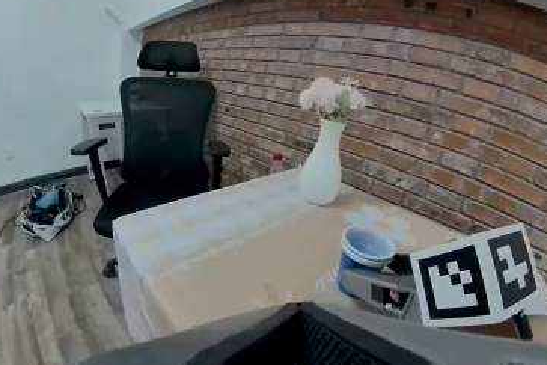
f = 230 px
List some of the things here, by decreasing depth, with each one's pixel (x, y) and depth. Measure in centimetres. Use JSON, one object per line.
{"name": "white cabinet", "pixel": [100, 118], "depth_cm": 122.3}
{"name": "black office chair", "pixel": [166, 151], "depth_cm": 113.9}
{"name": "white flower vase", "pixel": [320, 177], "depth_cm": 53.3}
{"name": "blue cup", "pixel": [366, 248], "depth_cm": 31.3}

